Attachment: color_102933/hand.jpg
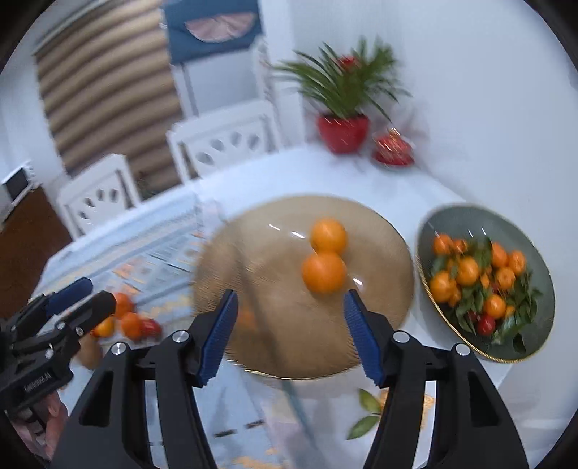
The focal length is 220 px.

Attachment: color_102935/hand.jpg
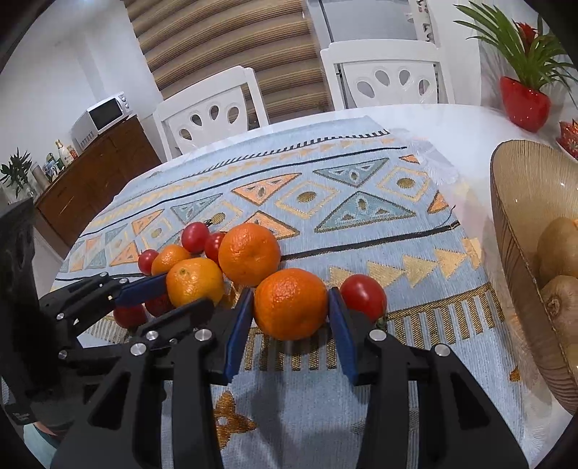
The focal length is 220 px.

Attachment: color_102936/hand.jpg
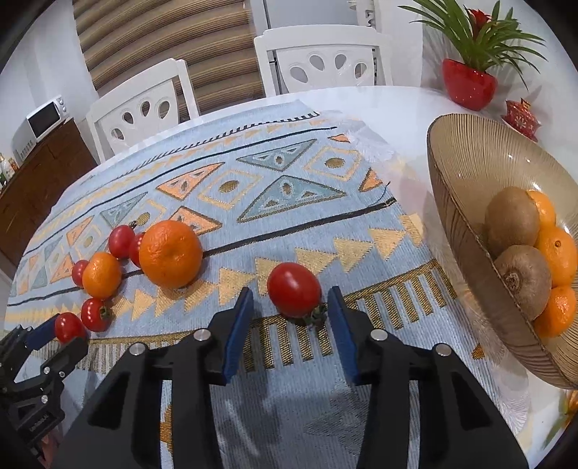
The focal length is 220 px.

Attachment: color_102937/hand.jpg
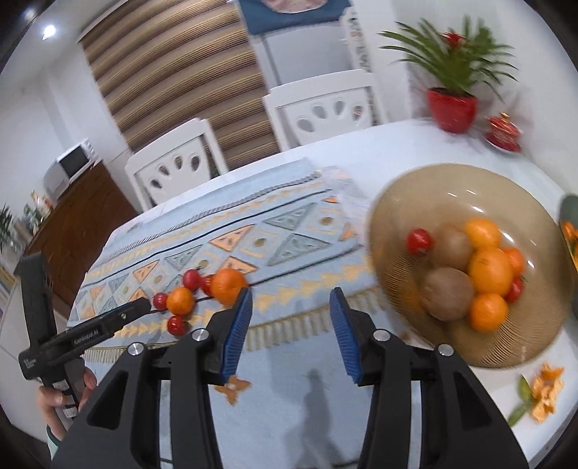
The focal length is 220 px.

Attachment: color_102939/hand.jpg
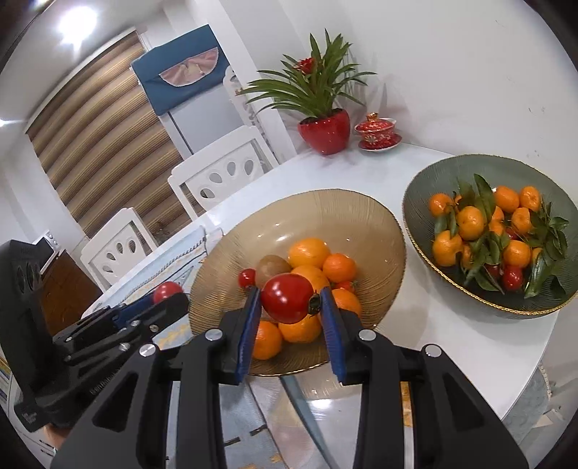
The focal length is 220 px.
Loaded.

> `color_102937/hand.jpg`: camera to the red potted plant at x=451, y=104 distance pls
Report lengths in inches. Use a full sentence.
The distance from the camera to the red potted plant at x=451, y=104 is 14.4 inches.
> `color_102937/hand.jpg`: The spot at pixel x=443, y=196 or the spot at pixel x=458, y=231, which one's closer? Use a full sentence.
Of the spot at pixel x=458, y=231 and the spot at pixel x=443, y=196, the one in front from the camera's view is the spot at pixel x=458, y=231.
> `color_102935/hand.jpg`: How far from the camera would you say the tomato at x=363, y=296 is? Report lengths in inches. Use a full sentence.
The depth of the tomato at x=363, y=296 is 4.5 inches.
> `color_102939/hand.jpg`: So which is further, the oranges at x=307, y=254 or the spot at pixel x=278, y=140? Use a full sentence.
Measured from the camera, the farther of the oranges at x=307, y=254 and the spot at pixel x=278, y=140 is the spot at pixel x=278, y=140.
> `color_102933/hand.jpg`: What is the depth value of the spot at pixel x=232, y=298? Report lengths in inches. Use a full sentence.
The depth of the spot at pixel x=232, y=298 is 4.2 inches.
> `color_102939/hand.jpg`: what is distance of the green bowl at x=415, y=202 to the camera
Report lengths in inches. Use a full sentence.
The distance from the camera to the green bowl at x=415, y=202 is 9.7 inches.
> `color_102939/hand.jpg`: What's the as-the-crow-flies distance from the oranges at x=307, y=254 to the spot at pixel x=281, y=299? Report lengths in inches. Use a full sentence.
The distance from the oranges at x=307, y=254 to the spot at pixel x=281, y=299 is 6.6 inches.
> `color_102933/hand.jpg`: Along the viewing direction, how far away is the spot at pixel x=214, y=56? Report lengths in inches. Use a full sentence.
From the lens, the spot at pixel x=214, y=56 is about 30.3 inches away.
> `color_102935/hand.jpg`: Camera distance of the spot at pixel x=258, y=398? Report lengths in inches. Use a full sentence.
In camera coordinates, the spot at pixel x=258, y=398 has a depth of 4.3 inches.
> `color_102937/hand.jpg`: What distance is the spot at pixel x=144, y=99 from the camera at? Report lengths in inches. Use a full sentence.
Relative to the camera, the spot at pixel x=144, y=99 sits at a depth of 48.6 inches.
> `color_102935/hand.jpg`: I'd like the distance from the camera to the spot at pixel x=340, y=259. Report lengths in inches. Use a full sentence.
The spot at pixel x=340, y=259 sits 6.3 inches from the camera.
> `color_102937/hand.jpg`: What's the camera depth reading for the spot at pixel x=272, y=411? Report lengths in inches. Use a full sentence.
The range from the camera to the spot at pixel x=272, y=411 is 6.5 inches.
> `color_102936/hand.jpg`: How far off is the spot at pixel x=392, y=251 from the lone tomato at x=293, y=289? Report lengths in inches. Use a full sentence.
Measured in 3D, the distance from the lone tomato at x=293, y=289 to the spot at pixel x=392, y=251 is 2.9 inches.
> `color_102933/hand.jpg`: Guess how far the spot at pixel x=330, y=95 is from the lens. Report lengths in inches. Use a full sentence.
The depth at the spot at pixel x=330, y=95 is 19.3 inches.
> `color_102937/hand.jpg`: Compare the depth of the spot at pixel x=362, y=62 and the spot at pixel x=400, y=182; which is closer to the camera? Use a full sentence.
Of the two, the spot at pixel x=362, y=62 and the spot at pixel x=400, y=182, the one nearest the camera is the spot at pixel x=400, y=182.
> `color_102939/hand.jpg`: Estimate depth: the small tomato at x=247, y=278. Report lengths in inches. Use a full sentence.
The depth of the small tomato at x=247, y=278 is 12.0 inches.
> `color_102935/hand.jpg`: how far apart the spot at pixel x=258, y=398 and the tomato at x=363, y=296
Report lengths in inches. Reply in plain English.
Straight-line distance, the spot at pixel x=258, y=398 to the tomato at x=363, y=296: 3.5 inches.
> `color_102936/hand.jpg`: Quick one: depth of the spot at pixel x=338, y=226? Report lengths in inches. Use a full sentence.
The z-distance from the camera to the spot at pixel x=338, y=226 is 6.1 inches.
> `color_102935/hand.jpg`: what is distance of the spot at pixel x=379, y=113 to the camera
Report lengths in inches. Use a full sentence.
The camera is separated from the spot at pixel x=379, y=113 by 14.7 inches.
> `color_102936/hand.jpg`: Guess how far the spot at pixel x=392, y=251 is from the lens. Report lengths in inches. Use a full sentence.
The spot at pixel x=392, y=251 appears at a camera distance of 5.3 inches.
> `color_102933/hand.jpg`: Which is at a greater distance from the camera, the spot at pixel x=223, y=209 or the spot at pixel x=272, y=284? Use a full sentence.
For the spot at pixel x=223, y=209 versus the spot at pixel x=272, y=284, the deeper object is the spot at pixel x=223, y=209.
